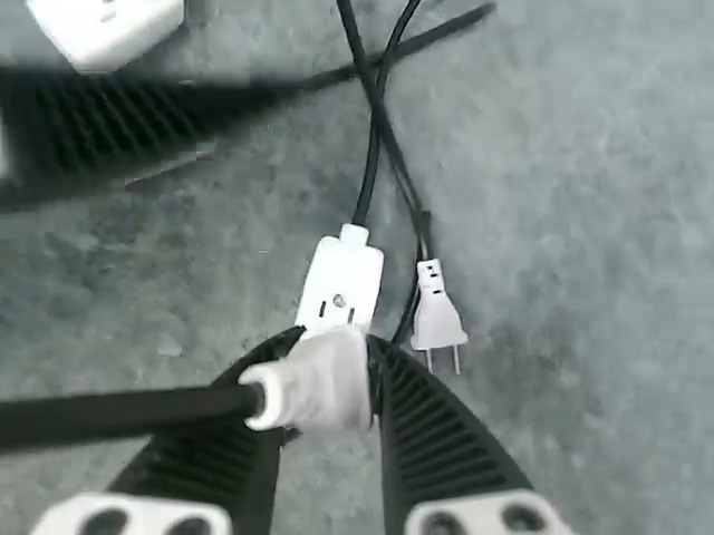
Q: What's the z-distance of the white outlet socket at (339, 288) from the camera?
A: 20.3cm.
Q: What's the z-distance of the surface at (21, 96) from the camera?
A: 7.5cm.
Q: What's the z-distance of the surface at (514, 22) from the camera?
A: 24.2cm.
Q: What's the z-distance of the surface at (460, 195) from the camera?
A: 23.4cm.
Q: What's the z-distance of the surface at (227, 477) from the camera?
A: 8.2cm.
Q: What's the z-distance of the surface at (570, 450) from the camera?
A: 24.1cm.
